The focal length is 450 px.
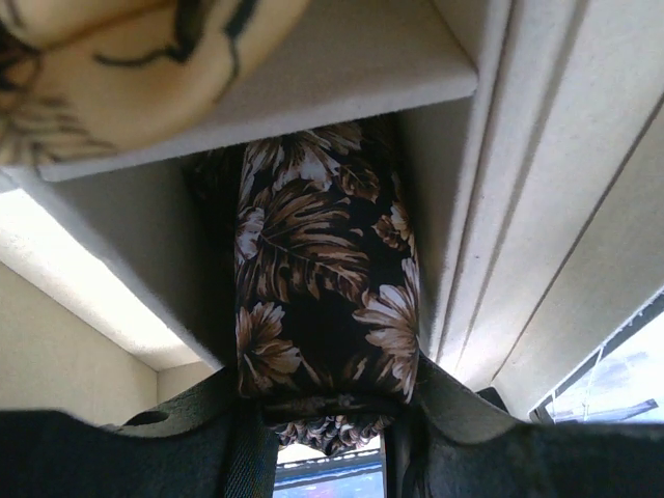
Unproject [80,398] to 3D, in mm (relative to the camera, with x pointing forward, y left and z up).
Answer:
(152, 83, -50)

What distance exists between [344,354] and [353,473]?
55.2cm

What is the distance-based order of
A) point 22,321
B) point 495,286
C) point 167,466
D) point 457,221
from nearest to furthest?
point 167,466, point 457,221, point 495,286, point 22,321

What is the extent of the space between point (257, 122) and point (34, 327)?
12.2 centimetres

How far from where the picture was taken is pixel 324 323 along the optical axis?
82mm

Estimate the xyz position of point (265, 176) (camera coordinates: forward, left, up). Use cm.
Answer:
(9.1, 1.3, 1.4)

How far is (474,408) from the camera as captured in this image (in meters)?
0.076

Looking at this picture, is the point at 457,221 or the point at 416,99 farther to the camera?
the point at 457,221

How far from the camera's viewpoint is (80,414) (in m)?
0.150

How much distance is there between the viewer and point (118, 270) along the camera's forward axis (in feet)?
0.240

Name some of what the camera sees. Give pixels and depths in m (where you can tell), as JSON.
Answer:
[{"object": "cream shelved box", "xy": [541, 156], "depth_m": 0.070}, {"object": "rolled tie", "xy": [323, 270]}]

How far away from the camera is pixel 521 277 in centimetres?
10.7

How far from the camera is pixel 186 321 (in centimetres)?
9.3

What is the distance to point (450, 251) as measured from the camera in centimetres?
9.0

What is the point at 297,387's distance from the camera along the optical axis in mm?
83

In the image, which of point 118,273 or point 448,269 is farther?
point 448,269

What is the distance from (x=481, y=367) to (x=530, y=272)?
75mm

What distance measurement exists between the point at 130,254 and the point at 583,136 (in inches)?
2.97
